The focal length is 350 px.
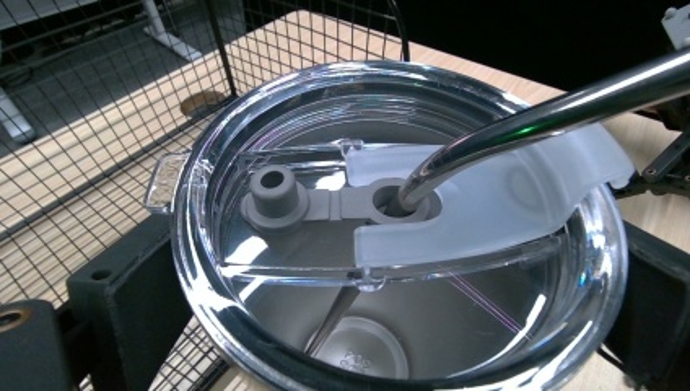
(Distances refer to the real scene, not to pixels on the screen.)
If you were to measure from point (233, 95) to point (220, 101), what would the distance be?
1.5cm

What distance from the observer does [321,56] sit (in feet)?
1.46

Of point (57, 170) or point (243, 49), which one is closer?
point (57, 170)

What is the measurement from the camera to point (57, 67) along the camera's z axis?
64.47 inches

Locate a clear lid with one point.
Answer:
[391,269]

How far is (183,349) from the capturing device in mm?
212

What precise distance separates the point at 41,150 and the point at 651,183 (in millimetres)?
515

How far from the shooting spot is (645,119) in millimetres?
361

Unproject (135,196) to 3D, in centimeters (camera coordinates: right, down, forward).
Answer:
(-17.5, 0.0, 29.4)

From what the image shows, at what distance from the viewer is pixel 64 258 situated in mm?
257

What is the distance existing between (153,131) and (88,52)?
1816 millimetres

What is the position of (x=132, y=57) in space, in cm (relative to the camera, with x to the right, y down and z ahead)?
(-102.1, -66.3, 168.4)

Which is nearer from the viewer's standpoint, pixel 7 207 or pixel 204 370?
pixel 204 370

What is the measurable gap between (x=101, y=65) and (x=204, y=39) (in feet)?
1.59

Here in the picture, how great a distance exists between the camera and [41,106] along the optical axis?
1449 mm

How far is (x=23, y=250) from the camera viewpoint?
26.2 cm

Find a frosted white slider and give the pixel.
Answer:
(521, 204)

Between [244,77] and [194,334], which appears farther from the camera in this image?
[244,77]

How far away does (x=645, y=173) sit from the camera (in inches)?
9.65
